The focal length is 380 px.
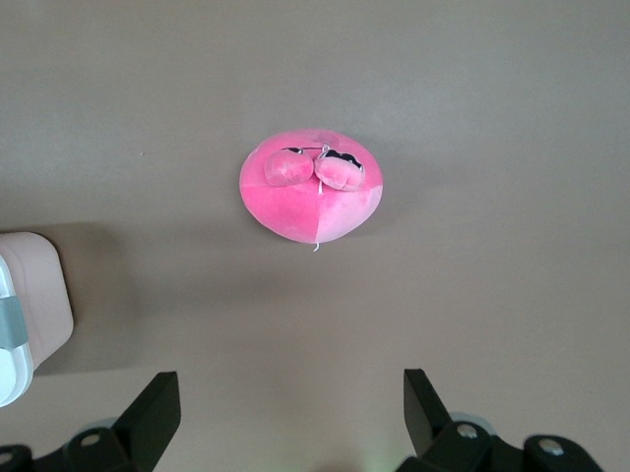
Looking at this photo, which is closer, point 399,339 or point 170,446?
point 399,339

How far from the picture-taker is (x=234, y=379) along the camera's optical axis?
646 millimetres

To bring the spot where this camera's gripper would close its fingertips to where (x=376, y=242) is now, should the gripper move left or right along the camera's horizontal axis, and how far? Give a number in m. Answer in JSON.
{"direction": "right", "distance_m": 0.102}

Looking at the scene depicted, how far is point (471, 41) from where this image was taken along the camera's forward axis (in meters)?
0.532

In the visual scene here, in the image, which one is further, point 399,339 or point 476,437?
point 399,339

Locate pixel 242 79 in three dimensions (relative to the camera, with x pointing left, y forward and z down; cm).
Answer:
(10.8, 55.0, -23.0)

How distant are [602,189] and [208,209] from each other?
23.61 inches

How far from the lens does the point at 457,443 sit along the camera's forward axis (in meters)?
0.099

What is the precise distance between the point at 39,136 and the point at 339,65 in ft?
1.520

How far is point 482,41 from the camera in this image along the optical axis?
1.743 feet

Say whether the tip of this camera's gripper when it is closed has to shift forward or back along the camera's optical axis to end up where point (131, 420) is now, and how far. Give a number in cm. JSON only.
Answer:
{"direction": "back", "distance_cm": 4.2}

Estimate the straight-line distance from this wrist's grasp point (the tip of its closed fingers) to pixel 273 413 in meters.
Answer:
0.556

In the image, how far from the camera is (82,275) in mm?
616

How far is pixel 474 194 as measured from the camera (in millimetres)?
574

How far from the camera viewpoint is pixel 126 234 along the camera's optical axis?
1.972ft

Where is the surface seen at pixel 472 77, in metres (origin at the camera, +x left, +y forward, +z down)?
(-0.221, 0.541, -0.230)

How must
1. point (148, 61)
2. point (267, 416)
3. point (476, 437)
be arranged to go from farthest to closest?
point (267, 416)
point (148, 61)
point (476, 437)

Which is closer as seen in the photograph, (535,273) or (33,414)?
(535,273)

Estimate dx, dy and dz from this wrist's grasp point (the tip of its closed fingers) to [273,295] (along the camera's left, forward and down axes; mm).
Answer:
(61, 451, 34)

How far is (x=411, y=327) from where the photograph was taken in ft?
2.034

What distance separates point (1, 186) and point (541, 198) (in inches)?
32.86

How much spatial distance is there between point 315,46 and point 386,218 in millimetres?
270

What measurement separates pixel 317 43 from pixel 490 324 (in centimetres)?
50.8

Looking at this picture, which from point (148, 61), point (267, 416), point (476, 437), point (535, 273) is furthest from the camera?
point (267, 416)

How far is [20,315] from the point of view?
19.14 inches

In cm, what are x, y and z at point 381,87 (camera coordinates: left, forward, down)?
(-9.2, 54.7, -21.7)

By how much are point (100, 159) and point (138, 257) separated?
160mm
